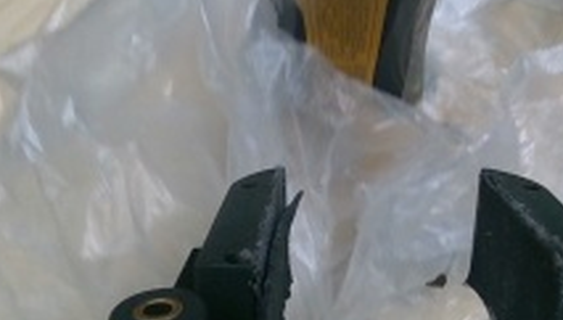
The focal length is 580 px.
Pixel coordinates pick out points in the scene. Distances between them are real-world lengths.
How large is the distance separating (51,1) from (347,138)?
204mm

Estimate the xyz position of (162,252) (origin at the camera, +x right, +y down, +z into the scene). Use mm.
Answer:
(-29, 23, 145)

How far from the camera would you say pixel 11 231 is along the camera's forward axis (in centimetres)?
15.4

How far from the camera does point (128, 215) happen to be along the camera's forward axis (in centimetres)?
14.6

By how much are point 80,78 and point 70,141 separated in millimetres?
25

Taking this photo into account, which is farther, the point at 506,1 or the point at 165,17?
the point at 506,1

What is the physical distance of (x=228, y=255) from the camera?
0.249 feet

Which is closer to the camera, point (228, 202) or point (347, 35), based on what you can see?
point (228, 202)

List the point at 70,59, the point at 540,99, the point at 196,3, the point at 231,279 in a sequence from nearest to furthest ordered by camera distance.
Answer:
the point at 231,279 < the point at 70,59 < the point at 196,3 < the point at 540,99

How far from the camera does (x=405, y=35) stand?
16.8 cm

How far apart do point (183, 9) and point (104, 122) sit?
0.06 m

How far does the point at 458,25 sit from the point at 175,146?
16.9 cm

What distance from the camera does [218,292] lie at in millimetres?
74

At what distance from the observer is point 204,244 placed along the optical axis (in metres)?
0.08

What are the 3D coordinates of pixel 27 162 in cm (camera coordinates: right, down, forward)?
(-6.3, 0.1, 14.8)

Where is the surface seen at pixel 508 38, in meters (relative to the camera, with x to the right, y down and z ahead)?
(0.108, -0.058, 0.267)

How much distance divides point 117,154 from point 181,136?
0.02m

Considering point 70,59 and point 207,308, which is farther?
point 70,59

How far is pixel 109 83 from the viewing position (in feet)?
0.55

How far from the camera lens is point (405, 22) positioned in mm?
162

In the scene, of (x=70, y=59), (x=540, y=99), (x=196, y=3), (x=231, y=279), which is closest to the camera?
(x=231, y=279)

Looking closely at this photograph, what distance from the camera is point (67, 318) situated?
0.16 meters
